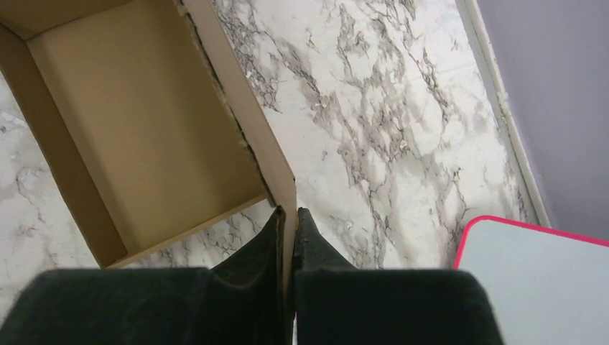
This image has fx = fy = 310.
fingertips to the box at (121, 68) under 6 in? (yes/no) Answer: No
